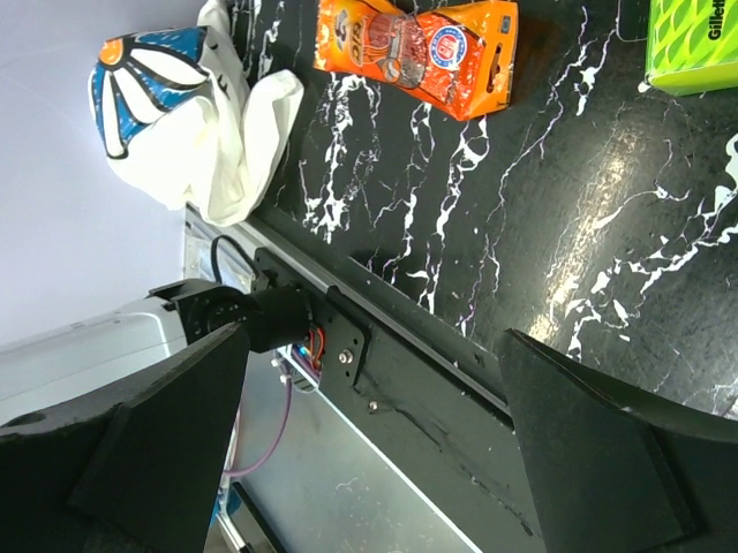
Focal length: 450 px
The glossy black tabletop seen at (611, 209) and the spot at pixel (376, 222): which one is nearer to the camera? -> The glossy black tabletop seen at (611, 209)
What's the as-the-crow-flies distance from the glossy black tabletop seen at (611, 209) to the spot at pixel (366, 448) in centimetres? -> Around 32.9 centimetres
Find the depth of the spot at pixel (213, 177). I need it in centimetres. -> Around 47.5 centimetres
